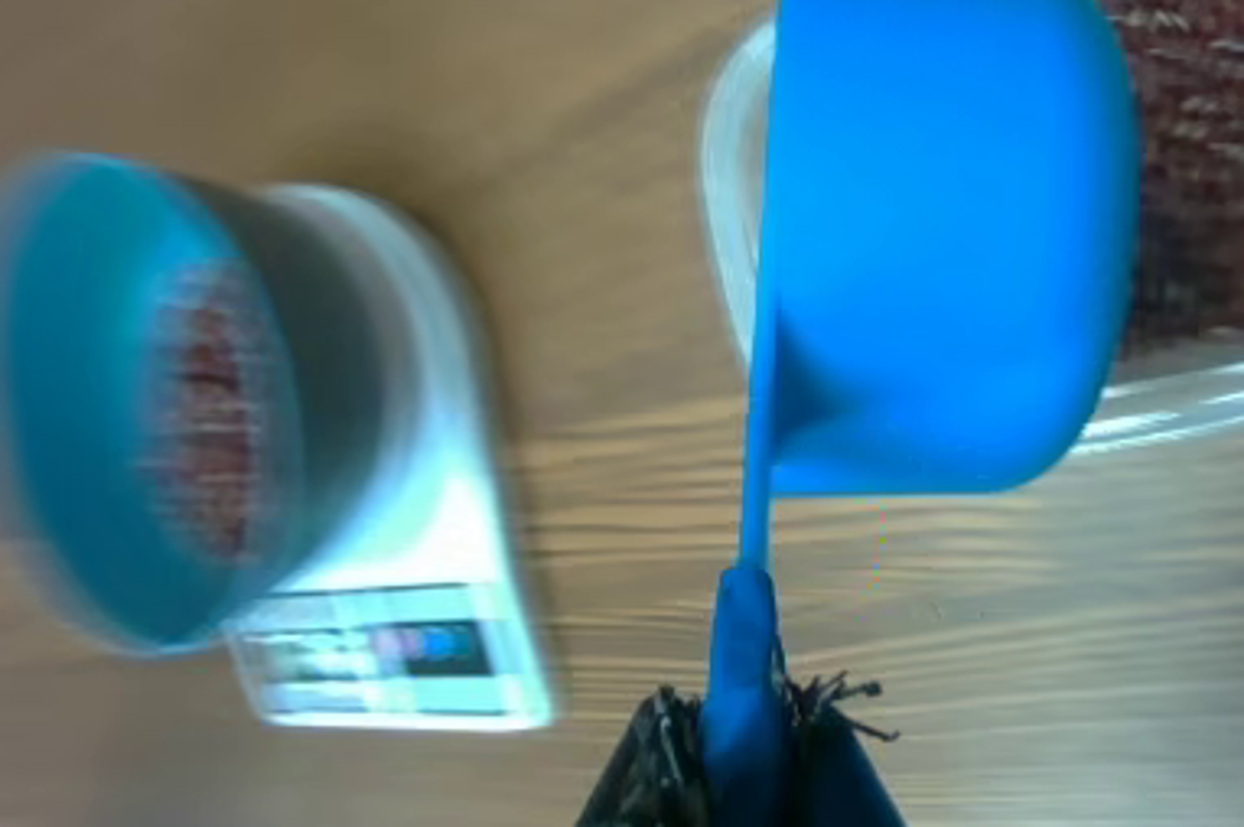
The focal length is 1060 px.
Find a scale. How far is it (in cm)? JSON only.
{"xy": [385, 639], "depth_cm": 41.7}
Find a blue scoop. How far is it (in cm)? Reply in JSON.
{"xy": [952, 115], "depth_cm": 12.8}
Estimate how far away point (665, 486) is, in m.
0.37
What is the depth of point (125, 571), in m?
0.39
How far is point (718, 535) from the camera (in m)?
0.36
